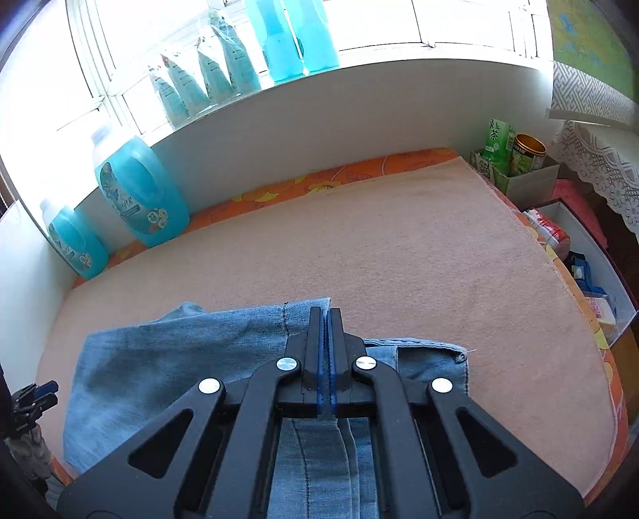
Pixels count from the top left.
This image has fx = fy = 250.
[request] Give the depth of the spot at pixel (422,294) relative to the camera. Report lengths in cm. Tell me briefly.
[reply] 23.0 cm, roughly.
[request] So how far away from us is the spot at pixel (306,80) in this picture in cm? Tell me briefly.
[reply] The camera is 33.8 cm from the spot at pixel (306,80).
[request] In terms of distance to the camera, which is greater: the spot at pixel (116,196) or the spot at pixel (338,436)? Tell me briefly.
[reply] The spot at pixel (116,196) is further away.
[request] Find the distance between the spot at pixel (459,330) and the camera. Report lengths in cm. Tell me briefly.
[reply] It's 19.2 cm away.
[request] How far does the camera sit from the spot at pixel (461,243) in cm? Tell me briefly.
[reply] 25.8 cm, roughly.
